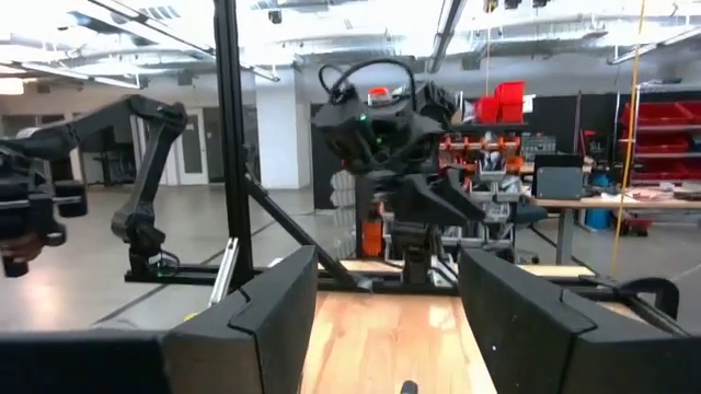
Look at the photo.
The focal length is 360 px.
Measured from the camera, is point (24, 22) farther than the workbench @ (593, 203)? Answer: yes
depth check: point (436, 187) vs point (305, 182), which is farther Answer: The more distant is point (305, 182).
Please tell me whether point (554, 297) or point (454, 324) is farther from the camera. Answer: It's point (454, 324).
